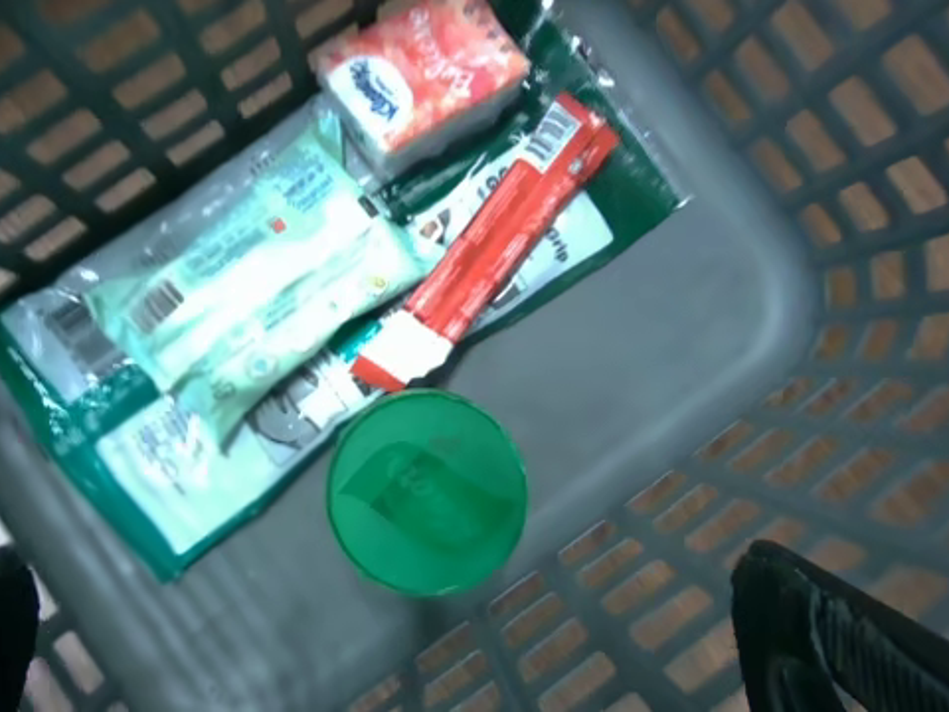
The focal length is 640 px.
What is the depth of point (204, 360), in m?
0.26
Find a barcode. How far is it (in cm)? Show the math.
Pixel: (163, 299)
Edges: (137, 324), (177, 288)
Apparent span = sqrt((177 - 137)**2 + (324 - 288)**2) = 54 px
Physical span ~ 2.2 cm
Distance from the camera = focal length * physical span / apparent span = 640 * 2.2 / 54 = 26.1 cm
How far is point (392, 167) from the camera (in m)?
0.27
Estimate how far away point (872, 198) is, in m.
0.24
